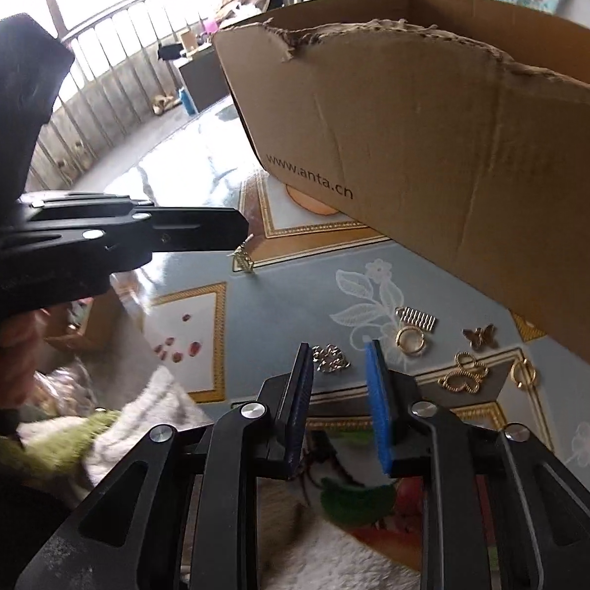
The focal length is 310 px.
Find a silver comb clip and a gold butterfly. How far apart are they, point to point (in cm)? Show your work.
Silver comb clip: pixel (416, 318), depth: about 15.3 cm
Gold butterfly: pixel (482, 336), depth: about 14.2 cm
Difference in the image plane: about 3.4 cm
Depth difference = 15.3 - 14.2 = 1.1 cm
Distance = sqrt(difference in the image plane^2 + depth difference^2) = sqrt(3.4^2 + 1.1^2) = 3.6 cm
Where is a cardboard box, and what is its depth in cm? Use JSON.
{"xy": [581, 206], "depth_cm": 7.4}
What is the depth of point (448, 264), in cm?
15.9
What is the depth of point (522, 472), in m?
0.046
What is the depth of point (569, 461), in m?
0.097
